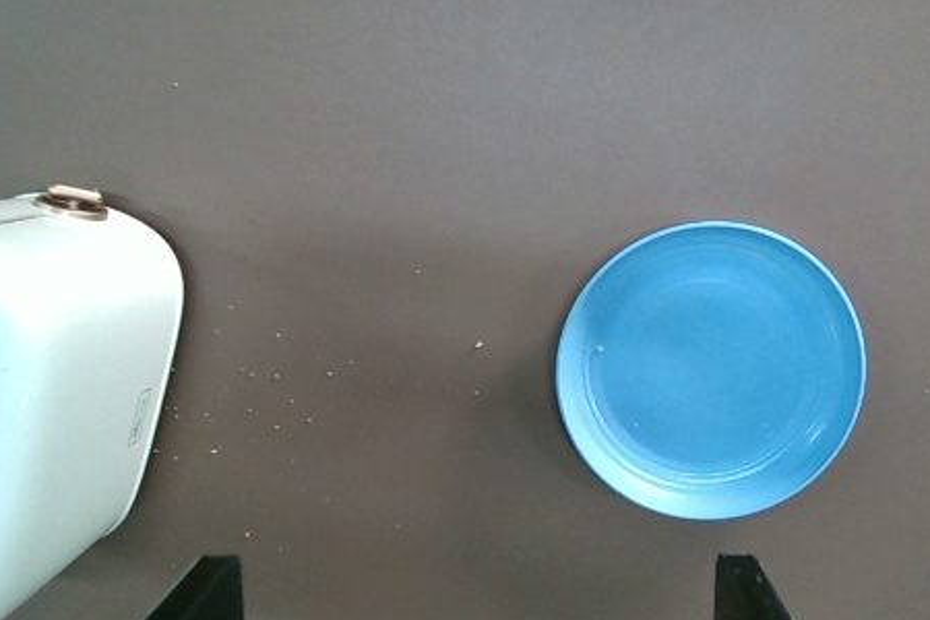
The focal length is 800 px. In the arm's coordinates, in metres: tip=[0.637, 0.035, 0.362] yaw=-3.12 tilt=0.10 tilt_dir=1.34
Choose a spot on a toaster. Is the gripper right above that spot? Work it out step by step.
Toaster: pixel (21, 317)
Where the gripper would land: (529, 261)
Offset right in the image ≈ -0.234 m
Offset up in the image ≈ 0.006 m (measured parallel to the ground, though from here the point appears below the landing spot)
Image right, in the arm's axes = (cos(yaw), sin(yaw)) = (cos(-3.12), sin(-3.12)) = (-1.000, -0.022)
Image up, in the arm's axes = (-sin(yaw), cos(yaw)) = (0.022, -1.000)
Move = offset right * image right + offset up * image up = -0.234 * (-1.000, -0.022) + 0.006 * (0.022, -1.000) = (0.234, -0.001) m
New position = tip + move = (0.637, 0.035) + (0.234, -0.001) = (0.871, 0.034) m
Distance to move = sqrt(0.234^2 + (-0.001)^2) = 0.234 m
Lined up (within 0.02 m)? 0.234 >= 0.02, so no
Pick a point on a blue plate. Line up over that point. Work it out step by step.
Blue plate: pixel (711, 354)
Where the gripper would land: (529, 261)
Offset right in the image ≈ 0.120 m
Offset up in the image ≈ -0.065 m
Image right, in the arm's axes = (cos(yaw), sin(yaw)) = (cos(-3.12), sin(-3.12)) = (-1.000, -0.022)
Image up, in the arm's axes = (-sin(yaw), cos(yaw)) = (0.022, -1.000)
Move = offset right * image right + offset up * image up = 0.120 * (-1.000, -0.022) + (-0.065) * (0.022, -1.000) = (-0.121, 0.062) m
New position = tip + move = (0.637, 0.035) + (-0.121, 0.062) = (0.516, 0.097) m
Distance to move = sqrt((-0.121)^2 + 0.062^2) = 0.136 m
Lined up before the move (within 0.02 m)? 0.136 >= 0.02, so no
